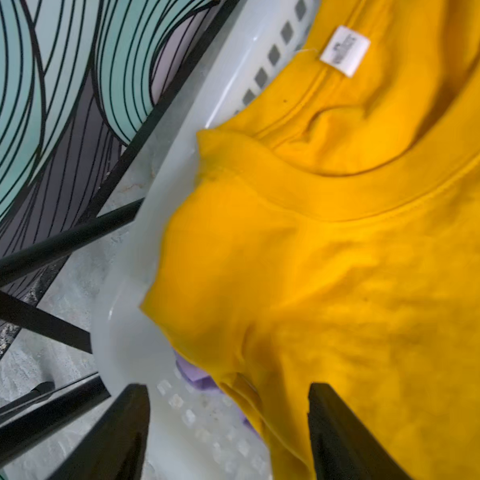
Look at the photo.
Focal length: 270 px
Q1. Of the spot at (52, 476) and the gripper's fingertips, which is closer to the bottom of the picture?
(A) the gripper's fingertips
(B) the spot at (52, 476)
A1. (B)

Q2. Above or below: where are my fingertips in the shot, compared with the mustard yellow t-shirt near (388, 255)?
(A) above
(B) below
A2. (B)

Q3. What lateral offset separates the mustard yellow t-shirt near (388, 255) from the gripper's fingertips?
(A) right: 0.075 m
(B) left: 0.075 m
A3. (A)

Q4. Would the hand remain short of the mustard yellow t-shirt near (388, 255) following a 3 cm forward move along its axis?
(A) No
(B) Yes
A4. (B)

